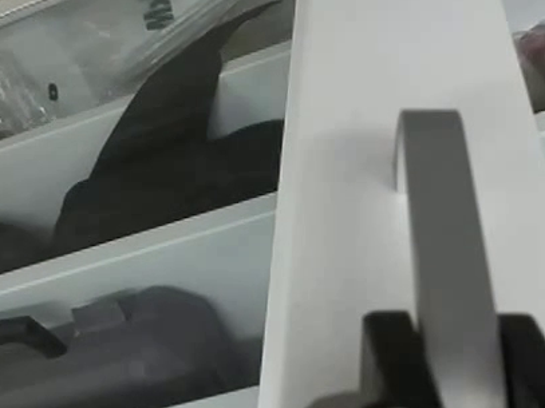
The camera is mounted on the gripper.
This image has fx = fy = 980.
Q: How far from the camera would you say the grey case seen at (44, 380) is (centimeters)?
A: 74.0cm.
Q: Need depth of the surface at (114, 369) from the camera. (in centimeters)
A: 72.0cm.
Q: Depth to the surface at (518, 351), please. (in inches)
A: 6.0in.
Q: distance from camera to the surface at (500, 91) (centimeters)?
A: 24.3cm.
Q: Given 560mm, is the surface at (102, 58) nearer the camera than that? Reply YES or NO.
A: NO.
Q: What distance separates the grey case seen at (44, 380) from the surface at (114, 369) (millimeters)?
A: 61mm.
